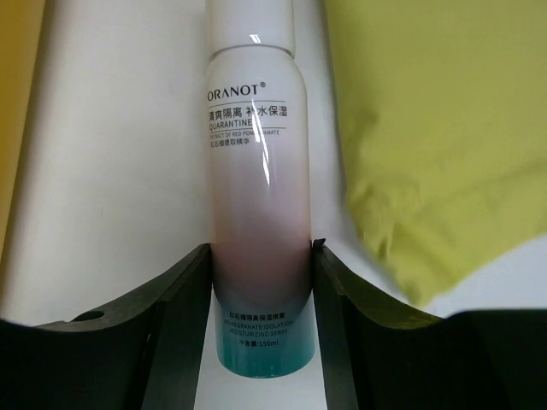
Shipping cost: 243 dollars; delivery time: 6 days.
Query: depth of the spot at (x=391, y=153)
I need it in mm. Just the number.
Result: 135
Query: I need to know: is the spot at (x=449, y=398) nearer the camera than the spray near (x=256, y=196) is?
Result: Yes
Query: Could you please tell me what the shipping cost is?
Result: The shipping cost is 243 dollars.
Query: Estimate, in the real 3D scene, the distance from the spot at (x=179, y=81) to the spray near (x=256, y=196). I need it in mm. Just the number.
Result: 79
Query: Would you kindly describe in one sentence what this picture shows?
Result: A pink and teal spray bottle with a white cap lies on a white surface between two dark gripper fingers, with a yellow-green item to its right and a yellow-orange edge at the left.
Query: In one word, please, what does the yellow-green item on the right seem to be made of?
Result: Fabric
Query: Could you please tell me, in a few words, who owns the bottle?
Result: Sorry, the photo can't show that.
